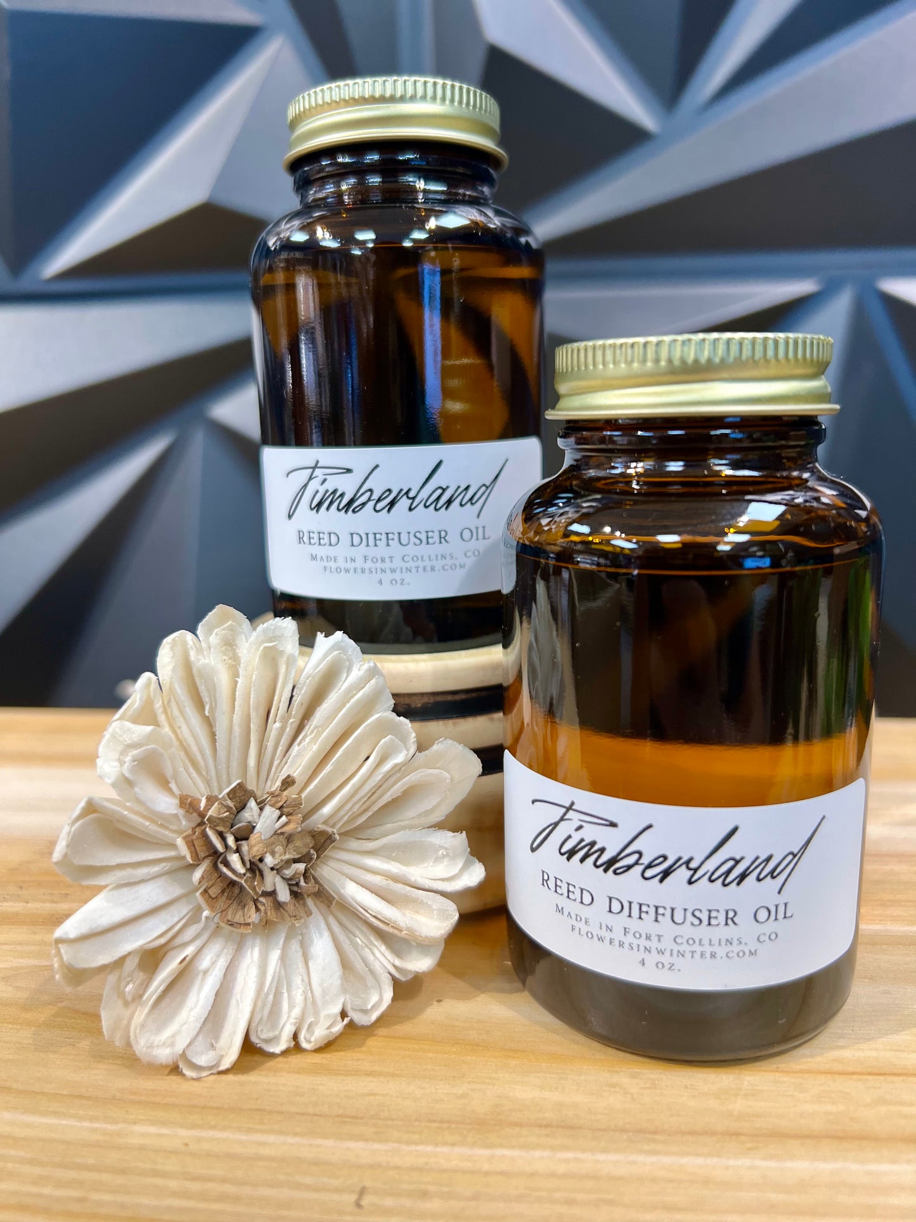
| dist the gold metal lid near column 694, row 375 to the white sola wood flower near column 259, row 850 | 93 mm |
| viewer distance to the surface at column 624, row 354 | 169 mm |
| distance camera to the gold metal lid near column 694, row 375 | 166 mm |
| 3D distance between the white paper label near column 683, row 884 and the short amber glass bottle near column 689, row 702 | 26 mm |
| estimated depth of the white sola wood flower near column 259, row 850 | 186 mm |
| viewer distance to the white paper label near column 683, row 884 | 175 mm |
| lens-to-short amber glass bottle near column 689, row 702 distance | 171 mm |
